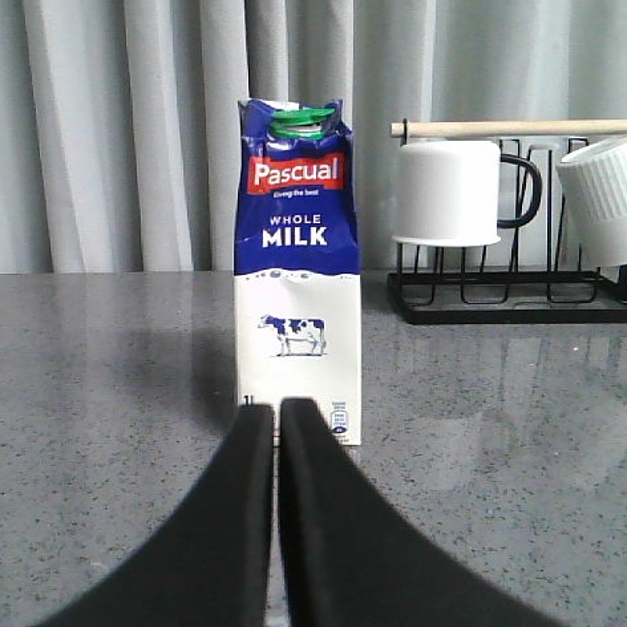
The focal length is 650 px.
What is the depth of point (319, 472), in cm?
8.8
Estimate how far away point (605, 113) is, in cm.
77.5
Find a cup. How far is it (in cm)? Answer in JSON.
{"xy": [447, 189], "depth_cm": 55.3}
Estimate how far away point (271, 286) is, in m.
0.366
